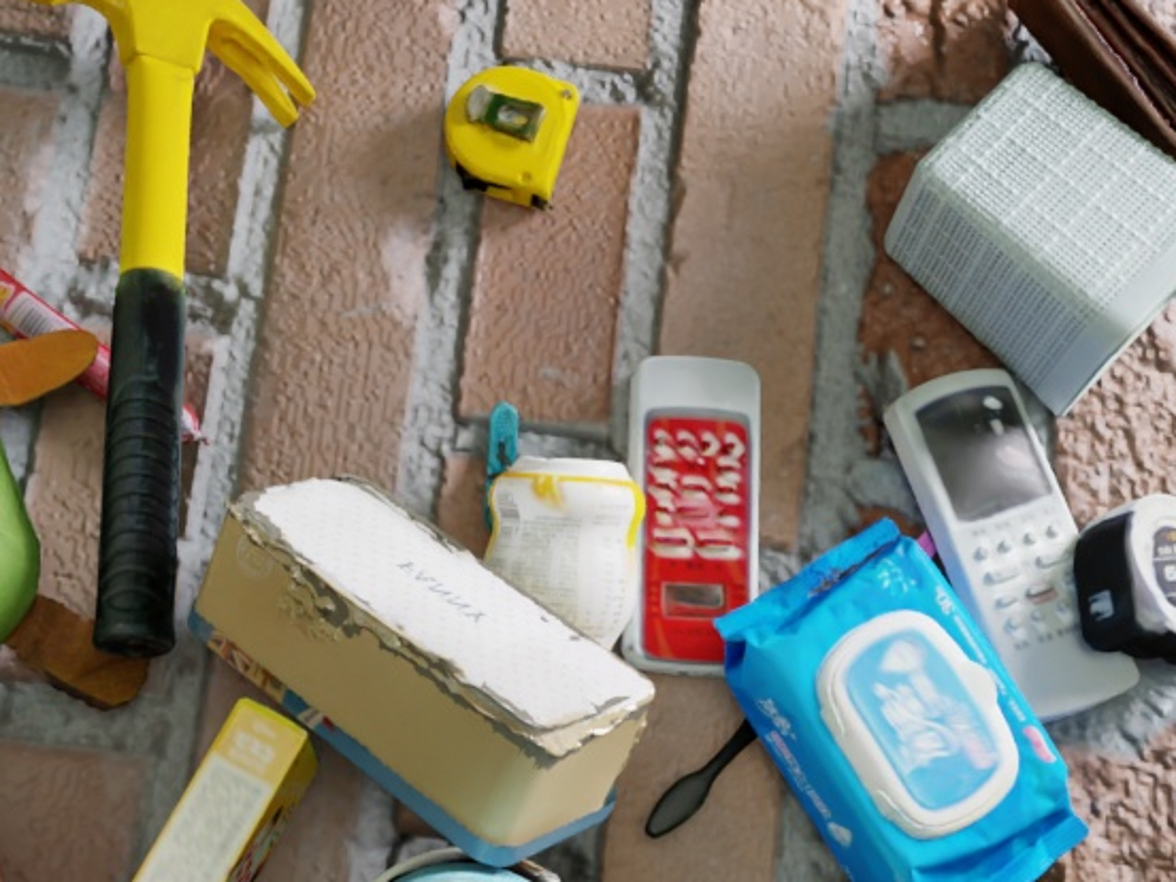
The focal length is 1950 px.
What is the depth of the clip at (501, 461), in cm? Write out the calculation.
Edges: (495, 404), (488, 520)
Actual size across the line of sight ≈ 4.9 cm
Size in the image = √((495 − 488)² + (520 − 404)²) = 116 px
Depth = focal length × actual size / size in the image = 1950 × 4.9 / 116 = 82.4 cm
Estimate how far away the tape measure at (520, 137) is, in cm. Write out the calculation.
Edges: (528, 66), (488, 196)
Actual size across the line of sight ≈ 5.9 cm
Size in the image = √((528 − 488)² + (196 − 66)²) = 136 px
Depth = focal length × actual size / size in the image = 1950 × 5.9 / 136 = 84.6 cm
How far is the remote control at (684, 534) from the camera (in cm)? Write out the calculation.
Edges: (694, 357), (690, 674)
Actual size across the line of sight ≈ 13.2 cm
Size in the image = √((694 − 690)² + (674 − 357)²) = 317 px
Depth = focal length × actual size / size in the image = 1950 × 13.2 / 317 = 81.2 cm
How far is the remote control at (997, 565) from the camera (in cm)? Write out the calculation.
Edges: (939, 377), (1079, 712)
Actual size across the line of sight ≈ 15.2 cm
Size in the image = √((1079 − 939)² + (712 − 377)²) = 363 px
Depth = focal length × actual size / size in the image = 1950 × 15.2 / 363 = 81.7 cm
